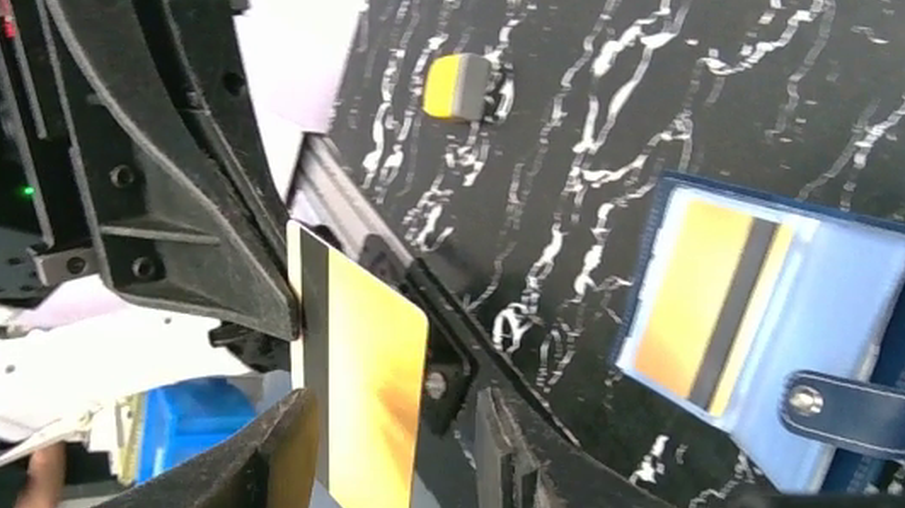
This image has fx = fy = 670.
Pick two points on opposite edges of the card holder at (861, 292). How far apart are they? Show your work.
Actual span ≈ 10.1 cm
Edges: (753, 460), (821, 206)
Span in pixels = √((821 − 753)² + (460 − 206)²) = 263 px
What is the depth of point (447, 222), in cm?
50.0
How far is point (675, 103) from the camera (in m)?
0.329
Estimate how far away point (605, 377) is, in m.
0.361
